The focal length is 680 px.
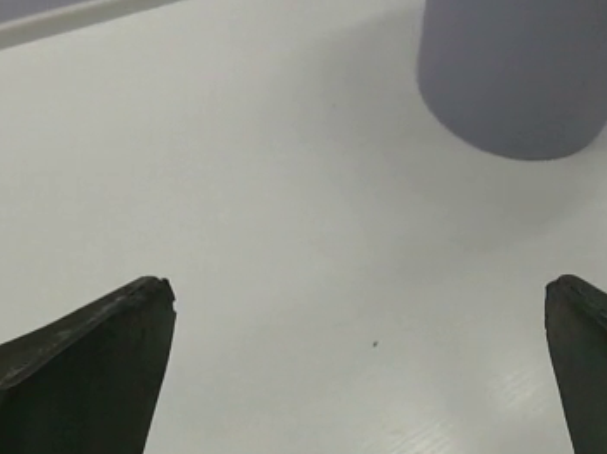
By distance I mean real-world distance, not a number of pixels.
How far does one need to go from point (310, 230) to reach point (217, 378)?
13.7cm

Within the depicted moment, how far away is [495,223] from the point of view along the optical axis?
1.808ft

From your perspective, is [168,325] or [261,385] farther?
[261,385]

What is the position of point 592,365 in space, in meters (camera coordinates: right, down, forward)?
(0.050, 0.024, 0.113)

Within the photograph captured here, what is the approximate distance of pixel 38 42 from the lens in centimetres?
63.9

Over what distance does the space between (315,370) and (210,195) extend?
0.168 meters

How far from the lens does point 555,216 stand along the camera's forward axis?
1.827 feet

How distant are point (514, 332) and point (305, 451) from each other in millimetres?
178

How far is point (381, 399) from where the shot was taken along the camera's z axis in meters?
0.466

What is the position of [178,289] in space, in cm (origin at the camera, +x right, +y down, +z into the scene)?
(-8.9, 4.5, 50.7)

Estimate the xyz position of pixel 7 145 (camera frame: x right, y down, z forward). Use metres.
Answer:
(-0.236, -0.066, 0.572)

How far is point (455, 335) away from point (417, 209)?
0.114m

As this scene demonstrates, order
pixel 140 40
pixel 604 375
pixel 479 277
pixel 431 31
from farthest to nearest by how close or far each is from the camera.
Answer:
pixel 140 40 → pixel 431 31 → pixel 479 277 → pixel 604 375

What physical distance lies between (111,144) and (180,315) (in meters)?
0.170

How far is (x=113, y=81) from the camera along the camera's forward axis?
2.023ft

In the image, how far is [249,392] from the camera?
46.6 centimetres

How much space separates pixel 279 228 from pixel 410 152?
140 mm

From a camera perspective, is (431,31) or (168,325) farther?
(431,31)

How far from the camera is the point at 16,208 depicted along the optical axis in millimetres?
540

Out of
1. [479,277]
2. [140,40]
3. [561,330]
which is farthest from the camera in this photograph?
[140,40]

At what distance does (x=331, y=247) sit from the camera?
1.746ft

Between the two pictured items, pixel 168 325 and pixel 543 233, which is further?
pixel 543 233

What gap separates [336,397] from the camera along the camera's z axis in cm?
46.6
